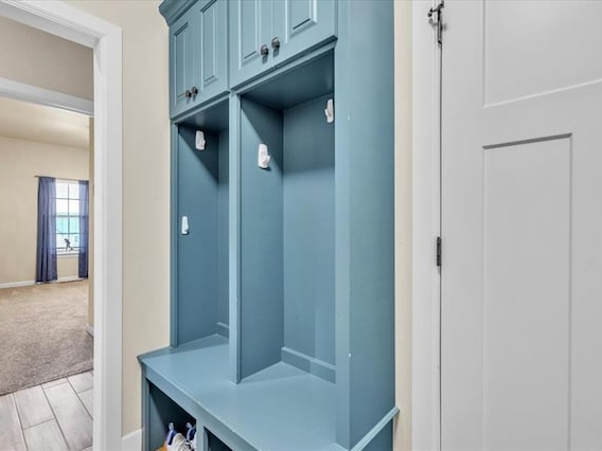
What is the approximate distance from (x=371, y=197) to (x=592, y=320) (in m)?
0.65

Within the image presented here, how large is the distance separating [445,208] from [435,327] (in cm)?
40

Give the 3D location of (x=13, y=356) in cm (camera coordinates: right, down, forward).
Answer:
(-259, 118, 289)

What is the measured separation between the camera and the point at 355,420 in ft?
3.26

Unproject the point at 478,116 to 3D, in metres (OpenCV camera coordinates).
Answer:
(0.53, -0.33, 0.98)

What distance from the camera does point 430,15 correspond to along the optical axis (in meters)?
1.08

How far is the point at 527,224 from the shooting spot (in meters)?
0.91

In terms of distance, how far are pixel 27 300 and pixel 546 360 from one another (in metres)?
6.34

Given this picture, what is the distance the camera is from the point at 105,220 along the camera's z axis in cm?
152

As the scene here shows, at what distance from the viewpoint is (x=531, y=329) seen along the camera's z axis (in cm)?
91

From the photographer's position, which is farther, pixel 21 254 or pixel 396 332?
pixel 21 254

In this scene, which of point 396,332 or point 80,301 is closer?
point 396,332

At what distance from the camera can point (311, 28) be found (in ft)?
3.40

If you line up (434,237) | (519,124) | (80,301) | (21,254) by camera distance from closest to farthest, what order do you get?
1. (519,124)
2. (434,237)
3. (80,301)
4. (21,254)

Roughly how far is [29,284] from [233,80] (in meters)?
7.06

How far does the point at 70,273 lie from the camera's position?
6.67 metres

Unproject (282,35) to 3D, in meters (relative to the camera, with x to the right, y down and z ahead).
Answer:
(-0.06, -0.66, 1.12)

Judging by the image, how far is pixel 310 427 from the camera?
3.53 ft

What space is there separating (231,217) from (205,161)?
0.65 m

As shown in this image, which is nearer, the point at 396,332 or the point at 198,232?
the point at 396,332

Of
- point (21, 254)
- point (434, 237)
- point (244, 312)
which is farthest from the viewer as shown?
point (21, 254)

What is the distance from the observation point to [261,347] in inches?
57.0

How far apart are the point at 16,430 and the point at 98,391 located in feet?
3.12
